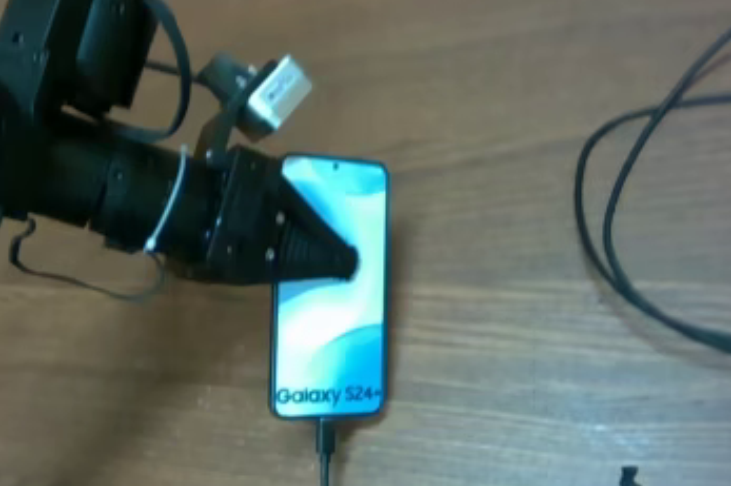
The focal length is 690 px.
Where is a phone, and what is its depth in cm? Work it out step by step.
Pixel: (327, 367)
Edge pixels: (326, 417), (336, 158)
Size in pixels = sqrt((336 - 326)^2 + (417 - 158)^2) = 259 px
Real size: about 15.9 cm
Depth = focal length * real size / size in pixels = 690 * 15.9 / 259 = 42.4 cm
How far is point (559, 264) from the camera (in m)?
0.446
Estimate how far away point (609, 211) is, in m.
0.445
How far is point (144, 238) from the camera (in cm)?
35.7
